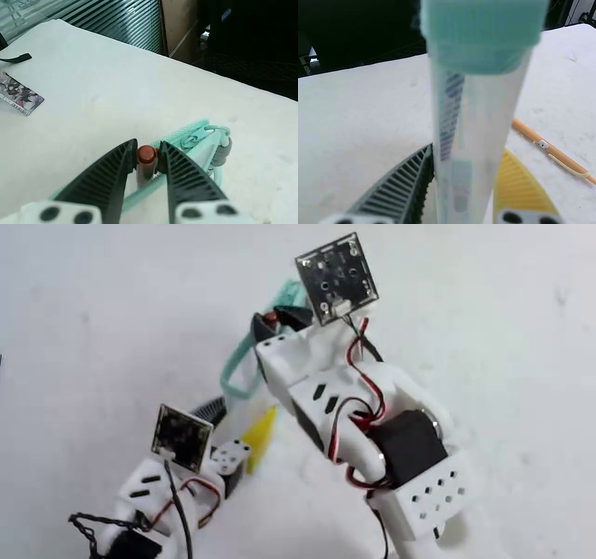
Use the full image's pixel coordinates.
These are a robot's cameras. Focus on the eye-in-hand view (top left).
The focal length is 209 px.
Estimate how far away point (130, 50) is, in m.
0.59
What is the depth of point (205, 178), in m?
0.10
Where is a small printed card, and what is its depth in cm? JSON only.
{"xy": [18, 96], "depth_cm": 44.1}
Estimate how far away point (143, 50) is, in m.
0.59
